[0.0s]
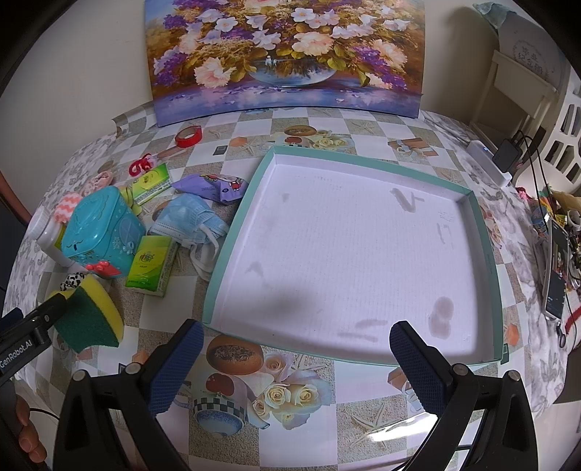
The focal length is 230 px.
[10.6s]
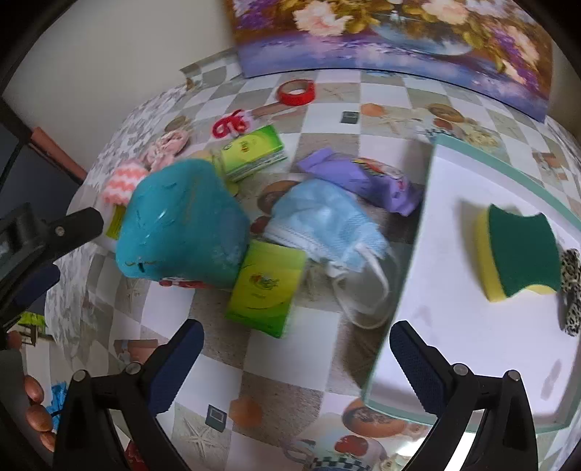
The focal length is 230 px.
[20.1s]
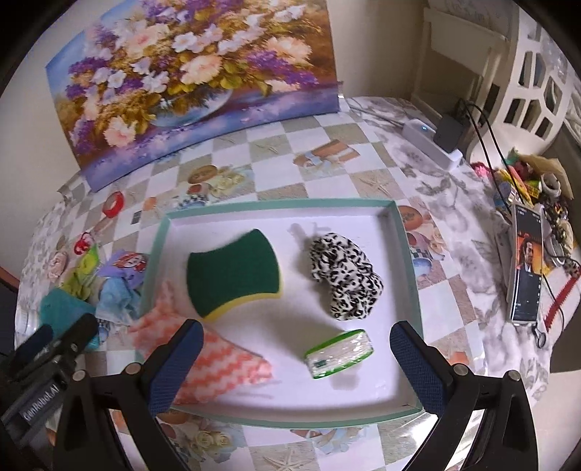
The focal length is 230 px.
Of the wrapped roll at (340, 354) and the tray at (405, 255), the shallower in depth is the wrapped roll.
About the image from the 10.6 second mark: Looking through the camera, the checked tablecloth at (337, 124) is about 23.1 cm away.
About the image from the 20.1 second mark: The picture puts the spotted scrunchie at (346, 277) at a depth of 19.6 cm.
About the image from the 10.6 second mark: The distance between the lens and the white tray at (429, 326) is 13.0 cm.
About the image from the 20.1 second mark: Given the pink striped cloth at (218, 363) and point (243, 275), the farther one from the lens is point (243, 275).
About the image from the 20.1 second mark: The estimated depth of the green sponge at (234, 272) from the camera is 21.2 cm.
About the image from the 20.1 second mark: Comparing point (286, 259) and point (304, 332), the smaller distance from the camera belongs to point (304, 332).
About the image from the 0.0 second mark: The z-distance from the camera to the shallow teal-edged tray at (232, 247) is 21.0 cm.
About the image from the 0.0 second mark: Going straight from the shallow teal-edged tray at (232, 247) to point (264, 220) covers 5.1 cm.
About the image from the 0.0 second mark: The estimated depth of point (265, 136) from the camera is 34.5 cm.
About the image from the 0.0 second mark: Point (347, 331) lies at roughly 17.9 cm from the camera.
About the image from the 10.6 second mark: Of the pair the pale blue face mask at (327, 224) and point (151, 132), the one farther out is point (151, 132).
